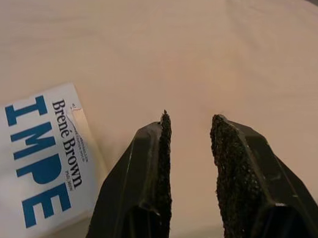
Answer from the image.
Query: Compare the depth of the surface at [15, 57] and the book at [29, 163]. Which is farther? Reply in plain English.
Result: The surface at [15, 57] is more distant.
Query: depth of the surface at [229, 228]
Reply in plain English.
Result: I'd estimate 80 mm.
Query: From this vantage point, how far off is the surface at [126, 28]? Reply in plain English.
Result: It's roughly 304 mm from the lens.
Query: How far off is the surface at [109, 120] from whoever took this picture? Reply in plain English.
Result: 267 mm.
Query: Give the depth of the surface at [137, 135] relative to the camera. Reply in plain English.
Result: Around 83 mm.
